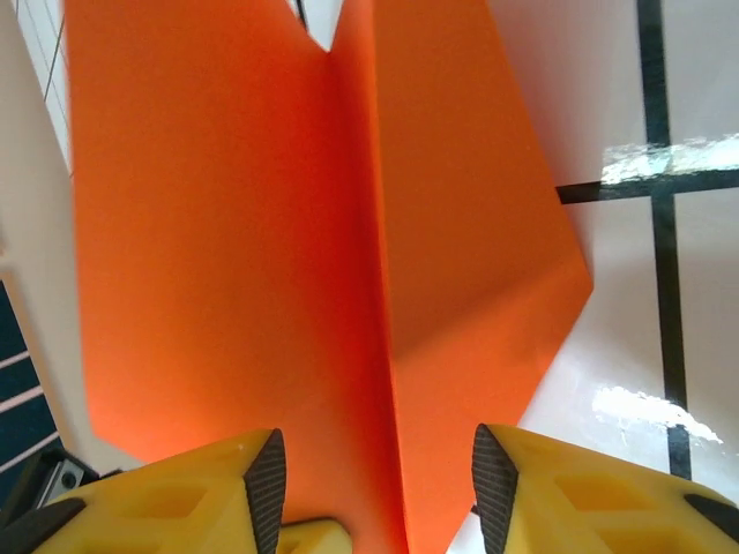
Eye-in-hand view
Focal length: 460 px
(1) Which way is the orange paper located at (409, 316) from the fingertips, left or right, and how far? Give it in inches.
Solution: Right by 0.3in
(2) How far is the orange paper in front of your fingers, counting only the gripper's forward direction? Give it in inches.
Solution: Around 0.8in
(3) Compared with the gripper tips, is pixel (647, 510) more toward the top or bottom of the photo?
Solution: Bottom
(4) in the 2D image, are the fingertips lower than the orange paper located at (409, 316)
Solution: Yes
